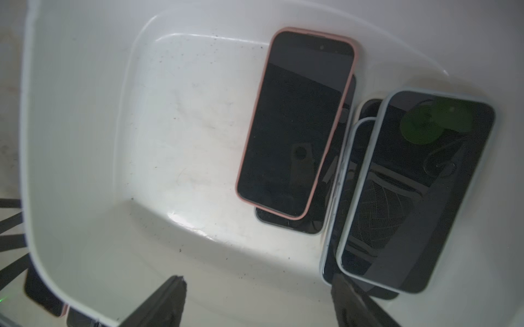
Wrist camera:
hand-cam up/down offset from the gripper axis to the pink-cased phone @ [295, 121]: Up: 2.1 in
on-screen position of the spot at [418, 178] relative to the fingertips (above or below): Above
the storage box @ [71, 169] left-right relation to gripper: Left
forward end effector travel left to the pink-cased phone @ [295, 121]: 3.4 in
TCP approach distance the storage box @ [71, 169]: 3.2 in
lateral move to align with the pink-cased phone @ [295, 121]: Right: 1.1 in
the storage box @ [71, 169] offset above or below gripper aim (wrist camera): Up: 0.6 in
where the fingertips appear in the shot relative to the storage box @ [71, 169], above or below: Below
